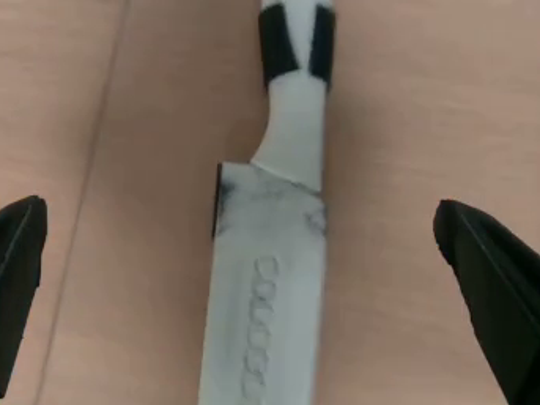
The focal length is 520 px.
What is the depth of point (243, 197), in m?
0.21
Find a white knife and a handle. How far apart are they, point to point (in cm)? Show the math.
White knife: at (263, 315), depth ~ 20.0 cm
Handle: at (295, 16), depth ~ 22.4 cm
Offset in the image plane ~ 12.7 cm
Depth offset = 22.4 - 20.0 = 2.4 cm
Distance = sqrt(offset in the image plane**2 + depth offset**2) = sqrt(12.7**2 + 2.4**2) = 12.9 cm
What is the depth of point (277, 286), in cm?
20.3
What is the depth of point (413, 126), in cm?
23.1
